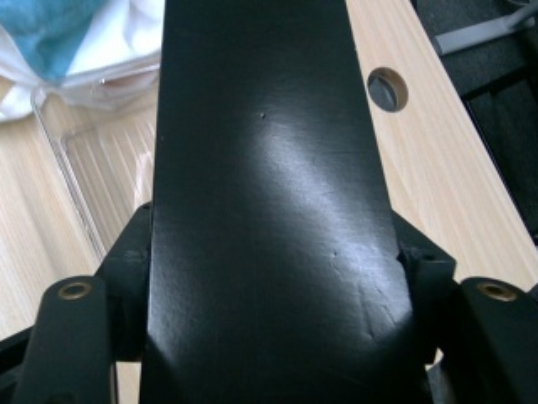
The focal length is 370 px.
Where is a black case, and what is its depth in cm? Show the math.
Pixel: (263, 169)
Opposite edges: (153, 202), (389, 202)
Apparent size = 389 - 153 = 236 px
True size: about 5.0 cm
Distance = focal length * true size / apparent size = 370 * 5.0 / 236 = 7.8 cm
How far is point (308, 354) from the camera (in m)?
0.066
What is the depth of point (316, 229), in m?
0.075
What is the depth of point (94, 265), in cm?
26.8
